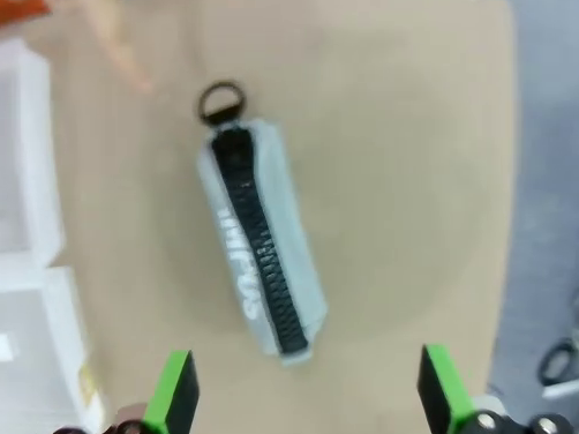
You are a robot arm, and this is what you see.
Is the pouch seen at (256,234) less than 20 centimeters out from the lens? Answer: no
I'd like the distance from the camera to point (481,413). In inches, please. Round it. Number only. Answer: 3
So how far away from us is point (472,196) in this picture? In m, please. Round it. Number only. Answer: 0.43
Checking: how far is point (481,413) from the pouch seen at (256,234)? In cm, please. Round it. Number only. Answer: 24
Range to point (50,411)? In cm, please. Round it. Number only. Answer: 42
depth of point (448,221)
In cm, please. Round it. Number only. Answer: 43
